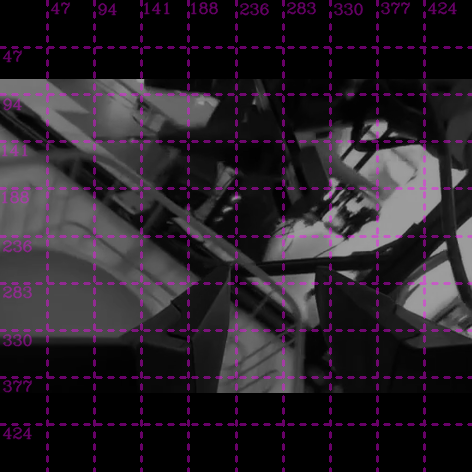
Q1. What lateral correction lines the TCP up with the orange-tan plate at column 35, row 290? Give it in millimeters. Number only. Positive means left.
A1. 127

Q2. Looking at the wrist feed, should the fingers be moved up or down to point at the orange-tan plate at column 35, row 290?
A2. down

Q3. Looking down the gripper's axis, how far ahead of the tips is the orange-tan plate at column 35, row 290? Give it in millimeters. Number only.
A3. 49

